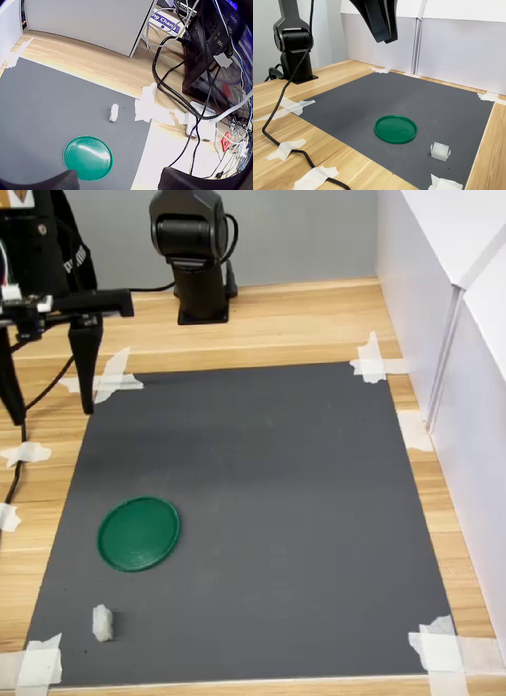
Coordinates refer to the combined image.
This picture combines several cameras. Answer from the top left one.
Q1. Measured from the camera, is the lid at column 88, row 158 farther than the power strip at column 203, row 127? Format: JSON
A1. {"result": false}

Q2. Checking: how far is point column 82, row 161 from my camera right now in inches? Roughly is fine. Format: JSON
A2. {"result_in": 9}

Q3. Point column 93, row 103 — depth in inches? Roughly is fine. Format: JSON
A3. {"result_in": 11}

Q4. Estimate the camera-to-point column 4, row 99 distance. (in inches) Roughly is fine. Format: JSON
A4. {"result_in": 9}

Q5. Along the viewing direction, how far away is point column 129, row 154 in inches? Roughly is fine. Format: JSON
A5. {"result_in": 10}

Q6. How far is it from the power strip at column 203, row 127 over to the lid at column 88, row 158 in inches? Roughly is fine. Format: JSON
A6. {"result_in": 10}

